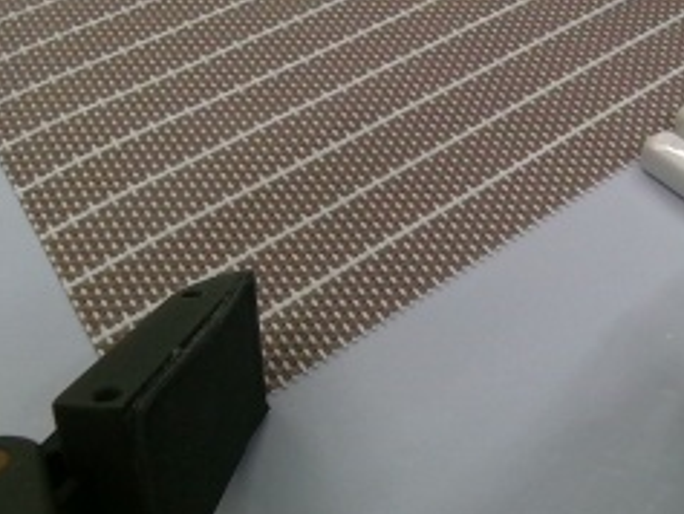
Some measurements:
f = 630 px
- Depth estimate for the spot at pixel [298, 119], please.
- roughly 134mm
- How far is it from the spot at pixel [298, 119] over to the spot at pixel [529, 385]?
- roughly 72mm
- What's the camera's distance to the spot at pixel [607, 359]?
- roughly 100mm
